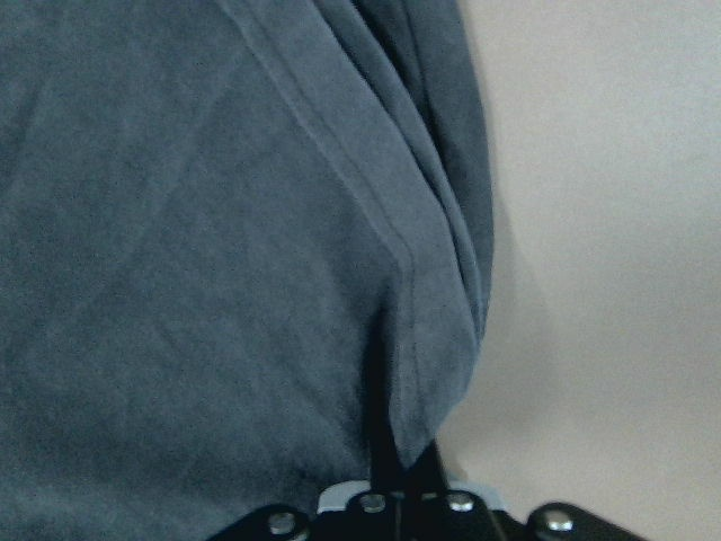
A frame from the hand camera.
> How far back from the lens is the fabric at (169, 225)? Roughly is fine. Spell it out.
one hundred fifty-one millimetres
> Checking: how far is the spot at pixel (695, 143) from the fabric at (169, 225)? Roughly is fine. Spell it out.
one hundred forty-four millimetres
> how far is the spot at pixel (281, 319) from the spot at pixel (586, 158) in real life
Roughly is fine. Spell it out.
ninety-four millimetres
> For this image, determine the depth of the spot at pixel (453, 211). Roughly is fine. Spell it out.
one hundred forty-two millimetres
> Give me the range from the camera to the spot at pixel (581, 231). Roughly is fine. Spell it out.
one hundred forty millimetres
